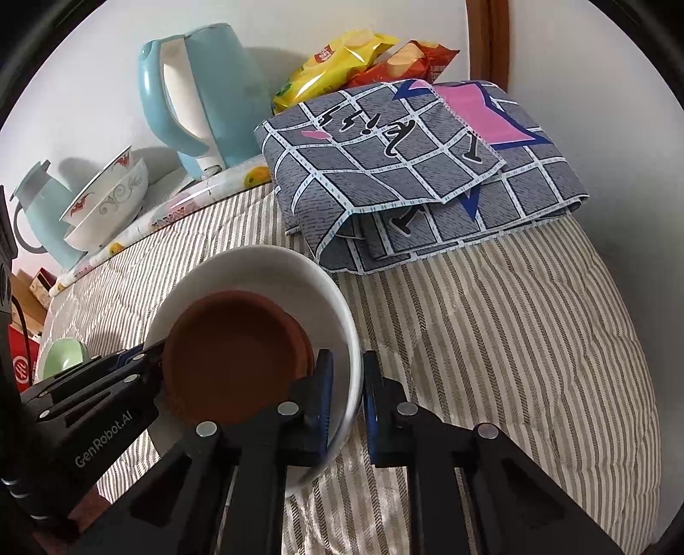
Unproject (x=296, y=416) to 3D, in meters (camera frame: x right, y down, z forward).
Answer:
(-0.016, 0.038, 0.073)

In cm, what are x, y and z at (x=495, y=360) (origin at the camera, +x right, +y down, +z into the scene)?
(8.9, 4.2, 13.6)

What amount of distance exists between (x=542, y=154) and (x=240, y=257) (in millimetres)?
251

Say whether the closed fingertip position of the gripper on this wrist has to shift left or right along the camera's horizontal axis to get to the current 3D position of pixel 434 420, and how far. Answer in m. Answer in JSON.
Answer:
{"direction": "right", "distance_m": 0.025}

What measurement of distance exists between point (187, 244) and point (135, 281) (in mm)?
86

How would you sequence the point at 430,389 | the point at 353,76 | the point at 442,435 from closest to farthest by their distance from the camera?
the point at 442,435 < the point at 430,389 < the point at 353,76

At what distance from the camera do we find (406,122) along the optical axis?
0.191 metres

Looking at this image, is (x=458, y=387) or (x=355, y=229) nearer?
(x=458, y=387)

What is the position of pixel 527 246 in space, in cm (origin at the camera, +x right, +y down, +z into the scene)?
(14.2, -3.5, 17.0)

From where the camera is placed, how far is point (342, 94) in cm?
19.4

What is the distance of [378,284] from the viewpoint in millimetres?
176

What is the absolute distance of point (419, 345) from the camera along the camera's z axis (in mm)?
151

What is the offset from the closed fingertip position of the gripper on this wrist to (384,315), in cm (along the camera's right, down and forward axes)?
(2.2, -2.1, 3.5)

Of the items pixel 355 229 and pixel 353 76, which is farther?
pixel 353 76

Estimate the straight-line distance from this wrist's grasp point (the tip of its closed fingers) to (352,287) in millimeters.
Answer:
63

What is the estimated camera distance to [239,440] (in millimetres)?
62

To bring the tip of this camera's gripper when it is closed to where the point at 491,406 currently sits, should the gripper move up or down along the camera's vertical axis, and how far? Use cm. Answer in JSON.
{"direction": "down", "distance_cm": 3.0}

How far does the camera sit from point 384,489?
11.2 cm

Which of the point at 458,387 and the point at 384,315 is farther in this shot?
the point at 384,315

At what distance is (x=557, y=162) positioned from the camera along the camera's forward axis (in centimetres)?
15.3

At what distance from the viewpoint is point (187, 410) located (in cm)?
9.5

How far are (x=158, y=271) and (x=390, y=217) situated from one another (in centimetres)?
24.3

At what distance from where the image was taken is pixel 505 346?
0.139m

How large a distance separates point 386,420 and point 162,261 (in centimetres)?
28.3

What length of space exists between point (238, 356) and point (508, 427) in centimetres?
15.1

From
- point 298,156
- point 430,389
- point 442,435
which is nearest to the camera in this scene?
point 442,435

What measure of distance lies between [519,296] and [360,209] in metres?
0.122
